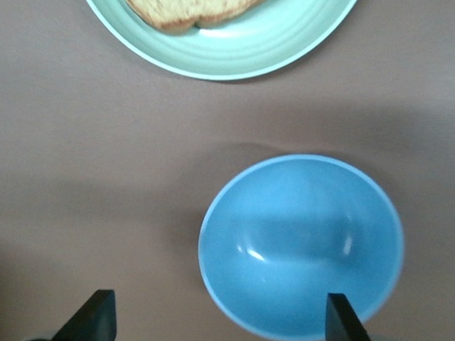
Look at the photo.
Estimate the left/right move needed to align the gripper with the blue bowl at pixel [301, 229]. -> 5.5cm to the right
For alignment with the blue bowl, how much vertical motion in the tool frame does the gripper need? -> 1.1cm up
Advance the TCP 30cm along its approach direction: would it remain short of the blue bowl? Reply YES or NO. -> NO
